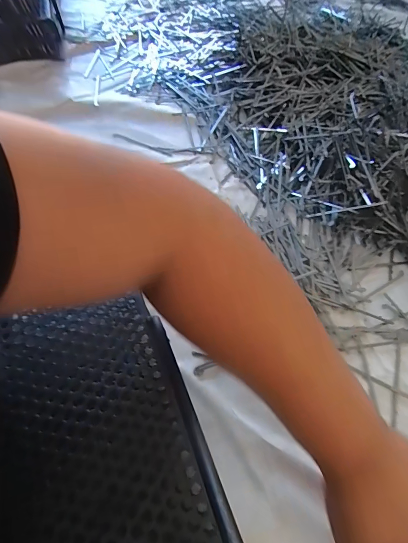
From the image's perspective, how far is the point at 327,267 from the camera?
17.08 inches

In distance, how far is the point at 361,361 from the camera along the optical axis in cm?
37.8

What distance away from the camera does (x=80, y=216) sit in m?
0.182

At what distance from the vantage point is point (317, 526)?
1.017ft

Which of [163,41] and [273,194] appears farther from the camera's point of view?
[163,41]

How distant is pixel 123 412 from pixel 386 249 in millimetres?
379

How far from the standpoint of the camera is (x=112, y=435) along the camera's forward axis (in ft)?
0.872

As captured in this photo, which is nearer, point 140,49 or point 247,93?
point 247,93

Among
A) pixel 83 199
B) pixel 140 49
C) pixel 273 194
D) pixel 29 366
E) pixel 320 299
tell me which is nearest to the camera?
pixel 83 199

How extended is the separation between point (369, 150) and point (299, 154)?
0.101 meters

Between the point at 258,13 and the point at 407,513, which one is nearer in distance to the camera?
the point at 407,513

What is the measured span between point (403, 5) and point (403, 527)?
111.9cm

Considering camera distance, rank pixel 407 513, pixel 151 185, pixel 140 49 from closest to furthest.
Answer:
1. pixel 151 185
2. pixel 407 513
3. pixel 140 49

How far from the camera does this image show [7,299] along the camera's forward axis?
0.609 feet

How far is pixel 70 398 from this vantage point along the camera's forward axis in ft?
0.917

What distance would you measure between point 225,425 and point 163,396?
0.109 metres

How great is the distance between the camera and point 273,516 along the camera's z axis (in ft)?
1.042

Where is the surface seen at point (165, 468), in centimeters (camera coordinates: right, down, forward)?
(-2.7, 14.0, 25.3)

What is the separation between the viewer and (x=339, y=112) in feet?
1.677

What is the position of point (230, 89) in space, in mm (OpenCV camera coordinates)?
(50, -340, 603)

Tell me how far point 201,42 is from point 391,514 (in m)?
0.819

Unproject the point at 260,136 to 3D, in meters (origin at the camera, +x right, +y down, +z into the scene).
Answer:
(0.097, -0.231, 0.557)

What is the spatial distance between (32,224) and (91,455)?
0.182 m
